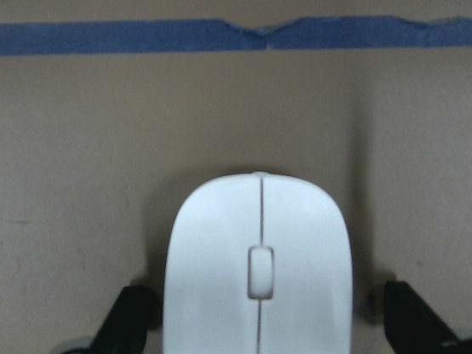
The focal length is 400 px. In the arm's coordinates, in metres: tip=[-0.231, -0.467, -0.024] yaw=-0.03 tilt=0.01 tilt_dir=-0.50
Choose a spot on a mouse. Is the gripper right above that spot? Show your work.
Mouse: pixel (258, 269)
Where the gripper would land: (262, 292)
Gap right in the picture ≈ -0.004 m
Gap up in the picture ≈ 0.026 m
Picture right, in the arm's axes = (cos(yaw), sin(yaw)) = (cos(-0.03), sin(-0.03)) = (1.000, -0.030)
Picture up, in the arm's axes = (-sin(yaw), cos(yaw)) = (0.030, 1.000)
Move = gap right · picture right + gap up · picture up = -0.004 · (1.000, -0.030) + 0.026 · (0.030, 1.000) = (-0.003, 0.026) m
New position = tip + move = (-0.231, -0.467) + (-0.003, 0.026) = (-0.234, -0.441) m
Distance to move = √((-0.003)² + 0.026²) = 0.026 m
Lined up (within 0.02 m)? 0.026 ≥ 0.02, so no
